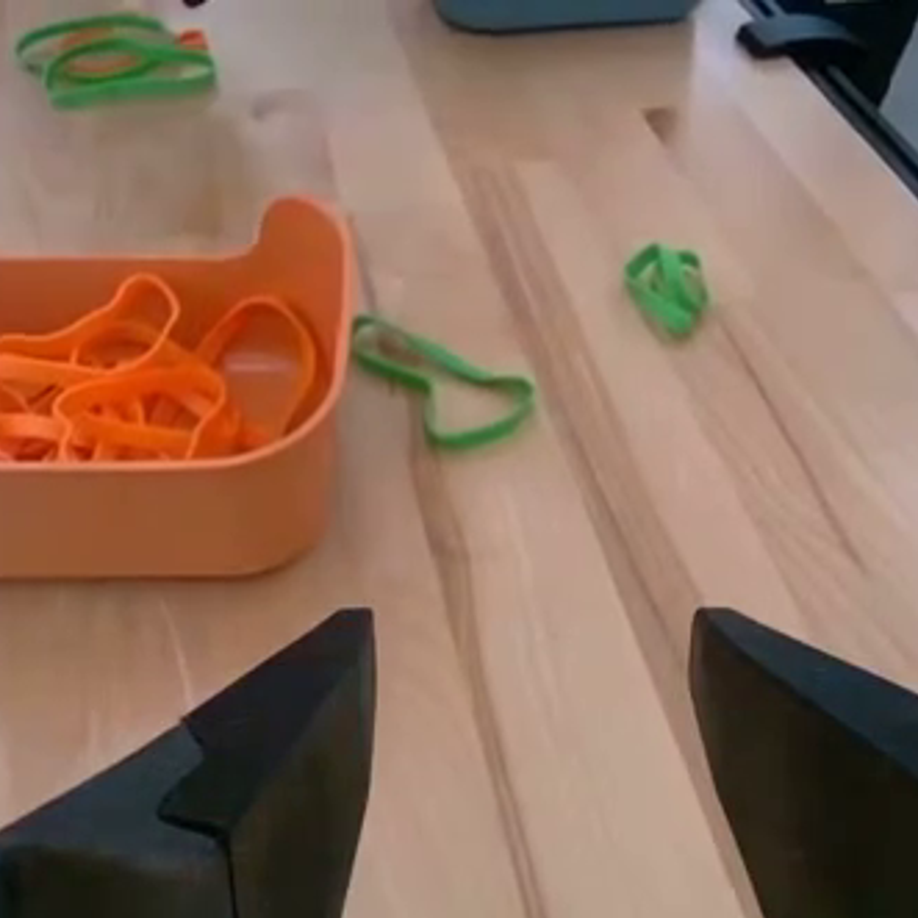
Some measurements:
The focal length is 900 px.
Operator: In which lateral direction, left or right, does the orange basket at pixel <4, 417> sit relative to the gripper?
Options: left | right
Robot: left
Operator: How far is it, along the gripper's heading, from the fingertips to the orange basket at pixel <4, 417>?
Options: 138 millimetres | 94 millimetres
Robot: 138 millimetres
